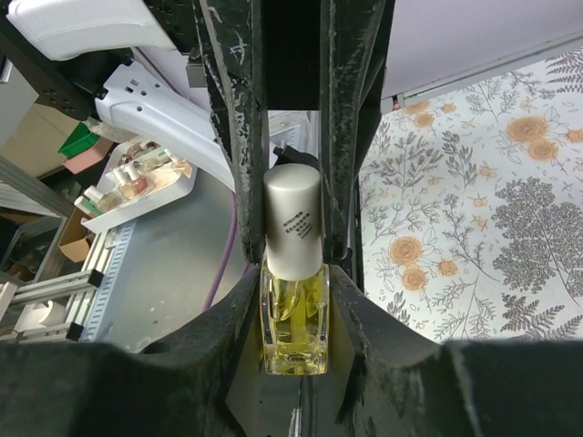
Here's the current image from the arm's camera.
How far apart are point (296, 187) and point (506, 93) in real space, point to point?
55.9 centimetres
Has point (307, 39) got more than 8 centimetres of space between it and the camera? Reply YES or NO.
YES
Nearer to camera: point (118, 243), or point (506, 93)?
point (506, 93)
